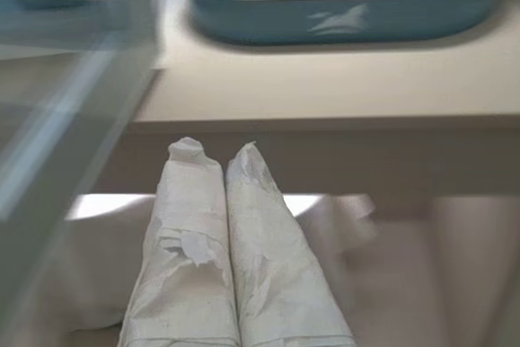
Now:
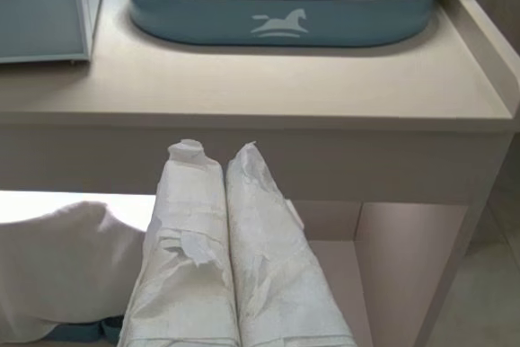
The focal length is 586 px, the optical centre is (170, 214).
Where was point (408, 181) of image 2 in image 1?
[474, 174]
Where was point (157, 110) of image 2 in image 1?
[219, 116]
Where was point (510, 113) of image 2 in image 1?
out of view
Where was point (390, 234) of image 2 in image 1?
[459, 218]
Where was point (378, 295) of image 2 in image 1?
[447, 279]
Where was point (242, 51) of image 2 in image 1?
[301, 50]
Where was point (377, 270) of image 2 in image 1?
[446, 253]
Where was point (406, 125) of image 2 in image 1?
[470, 121]
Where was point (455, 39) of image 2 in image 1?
out of view
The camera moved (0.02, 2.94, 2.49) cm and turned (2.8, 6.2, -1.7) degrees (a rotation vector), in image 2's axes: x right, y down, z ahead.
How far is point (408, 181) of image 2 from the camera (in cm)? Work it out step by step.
In image 1: (474, 174)
Lens distortion: small
Without the rotation = (474, 174) rotated by (-2.8, -6.2, 1.7) degrees = (398, 212)
Disparity in y = 212 - 181 = 31 px
Pixels from centre = 212 - 214 = -2 px
Depth = (focal length * move down - pixels from centre * move ahead) / disparity = (586 * 2.94 - (-2) * 2.49) / 31 = (1722.84 - (-4.98)) / 31 = 1727.82 / 31 = 55.7 cm
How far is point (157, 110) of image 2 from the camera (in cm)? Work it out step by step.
In image 1: (219, 116)
Lens distortion: small
Without the rotation = (219, 116) rotated by (-2.8, -6.2, 1.7) degrees = (158, 146)
Disparity in y = 146 - 110 = 36 px
Pixels from centre = 146 - 214 = -68 px
Depth = (focal length * move down - pixels from centre * move ahead) / disparity = (586 * 2.94 - (-68) * 2.49) / 36 = (1722.84 - (-169.32)) / 36 = 1892.16 / 36 = 52.6 cm
